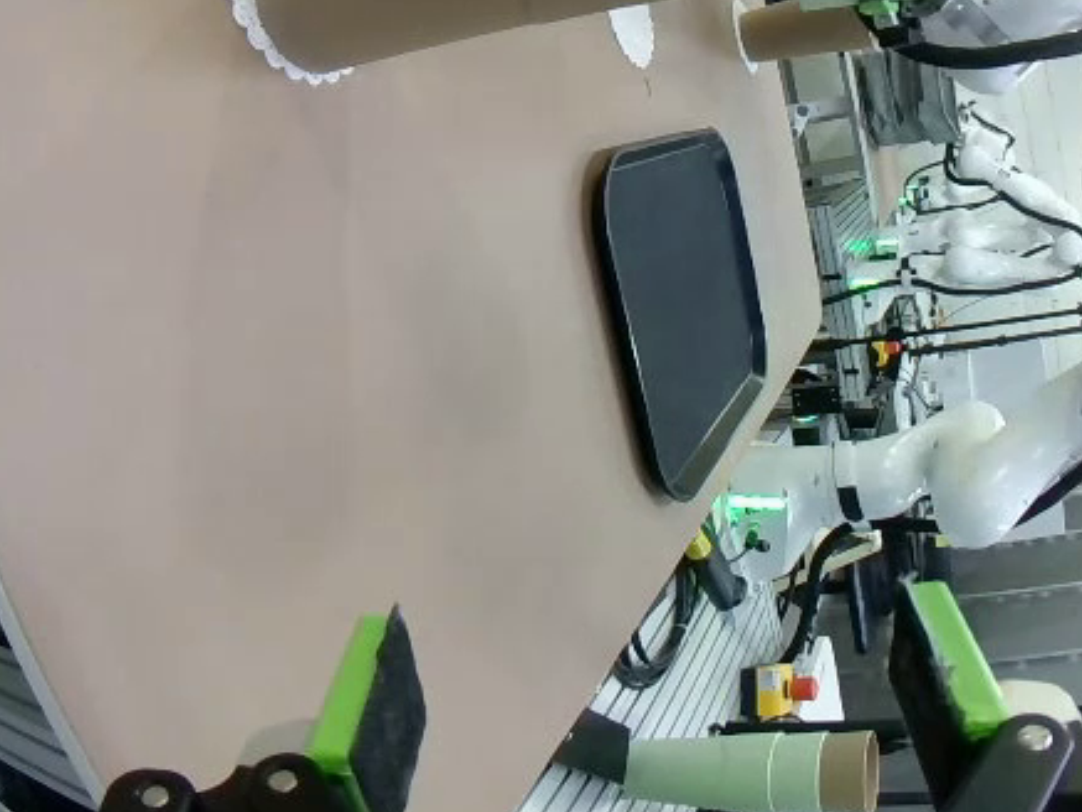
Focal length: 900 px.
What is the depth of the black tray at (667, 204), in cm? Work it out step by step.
Actual size ≈ 26.2 cm
Opposite edges: (652, 143), (716, 461)
Size in the image = sqrt((716 - 652)^2 + (461 - 143)^2) = 324 px
Distance from the camera = focal length * actual size / size in the image = 900 * 26.2 / 324 = 72.8 cm
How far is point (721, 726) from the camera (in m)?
1.083
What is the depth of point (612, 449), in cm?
57.8
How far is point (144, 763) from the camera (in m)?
0.220
